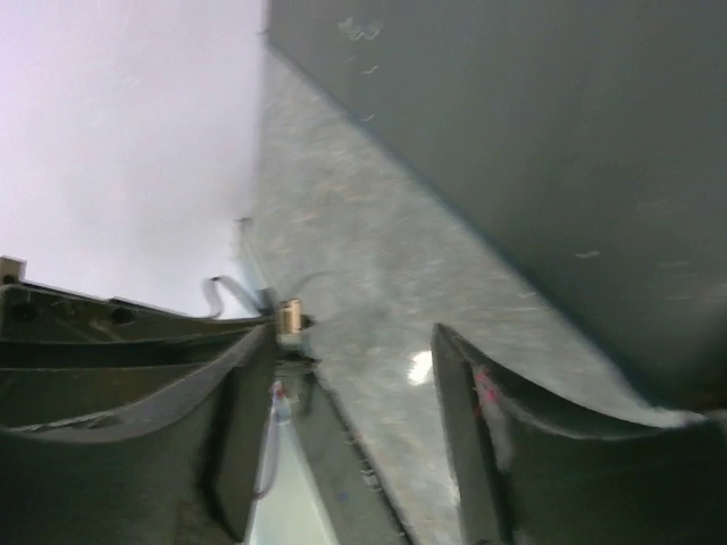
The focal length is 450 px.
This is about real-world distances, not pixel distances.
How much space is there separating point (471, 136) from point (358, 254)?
196mm

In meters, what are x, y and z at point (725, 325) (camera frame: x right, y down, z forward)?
(0.078, 0.011, 0.095)

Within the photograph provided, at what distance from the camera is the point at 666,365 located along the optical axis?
106 mm

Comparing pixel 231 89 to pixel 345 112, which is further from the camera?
pixel 231 89

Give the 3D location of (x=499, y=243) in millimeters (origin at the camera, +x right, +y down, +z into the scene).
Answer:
(48, -10, 154)

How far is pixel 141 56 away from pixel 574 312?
2.197 feet

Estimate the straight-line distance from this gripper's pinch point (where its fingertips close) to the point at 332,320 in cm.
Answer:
26.0

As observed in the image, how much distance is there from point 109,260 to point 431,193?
27.15 inches

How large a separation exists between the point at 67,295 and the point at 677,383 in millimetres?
204

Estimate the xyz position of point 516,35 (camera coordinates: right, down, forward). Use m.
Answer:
(0.050, -0.077, 0.142)

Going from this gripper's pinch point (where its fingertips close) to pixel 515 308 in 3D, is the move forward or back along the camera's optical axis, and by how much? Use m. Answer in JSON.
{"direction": "forward", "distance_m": 0.057}

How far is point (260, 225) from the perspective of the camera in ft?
2.05

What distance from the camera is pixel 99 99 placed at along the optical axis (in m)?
0.60

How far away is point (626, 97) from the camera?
11.1 centimetres

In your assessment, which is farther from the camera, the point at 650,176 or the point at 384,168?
the point at 384,168

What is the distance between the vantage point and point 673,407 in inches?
4.20

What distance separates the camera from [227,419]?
0.337 feet

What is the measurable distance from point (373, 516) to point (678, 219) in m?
0.32

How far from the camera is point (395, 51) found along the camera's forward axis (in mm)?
208

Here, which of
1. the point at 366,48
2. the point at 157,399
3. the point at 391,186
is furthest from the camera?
the point at 391,186

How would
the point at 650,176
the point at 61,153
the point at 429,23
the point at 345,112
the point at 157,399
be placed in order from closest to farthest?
the point at 157,399, the point at 650,176, the point at 429,23, the point at 345,112, the point at 61,153

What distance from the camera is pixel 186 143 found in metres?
0.68

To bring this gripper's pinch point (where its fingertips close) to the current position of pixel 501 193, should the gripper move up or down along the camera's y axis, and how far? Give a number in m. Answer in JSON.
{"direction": "up", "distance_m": 0.048}

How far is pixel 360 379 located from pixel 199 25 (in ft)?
1.78

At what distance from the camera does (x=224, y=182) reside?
28.80 inches

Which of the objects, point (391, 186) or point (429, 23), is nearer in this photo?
point (429, 23)

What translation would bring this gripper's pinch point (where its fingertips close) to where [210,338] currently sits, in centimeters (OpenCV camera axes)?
(-6.3, 0.8, 4.3)
